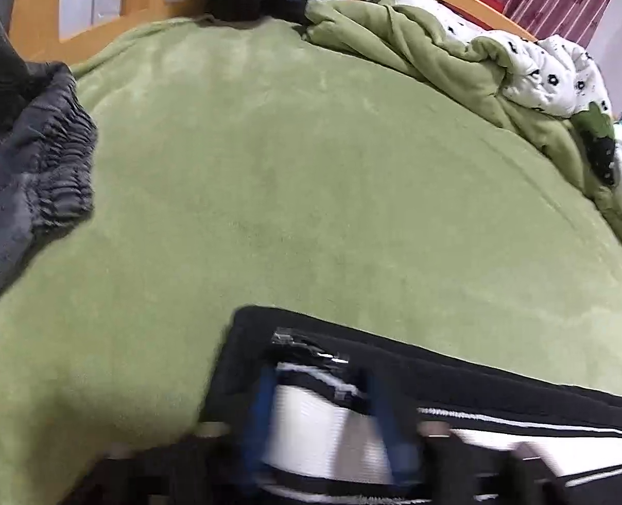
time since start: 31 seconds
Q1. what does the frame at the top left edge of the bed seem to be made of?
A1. it looks like wood.

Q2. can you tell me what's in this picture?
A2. a gripper is over a bed with a soft green cover, with a black and white striped piece of fabric below it, a dark grey garment on the left and bunched-up bedding at the back.

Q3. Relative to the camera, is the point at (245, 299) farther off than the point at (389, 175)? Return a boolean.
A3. False

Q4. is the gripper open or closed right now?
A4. it looks open, with a gap between its two blue-tipped fingers.

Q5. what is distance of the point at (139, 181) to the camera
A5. I'd estimate 192 mm.

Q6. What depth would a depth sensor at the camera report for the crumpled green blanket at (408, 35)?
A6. Roughly 487 mm.

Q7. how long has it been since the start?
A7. it's been 31 seconds.

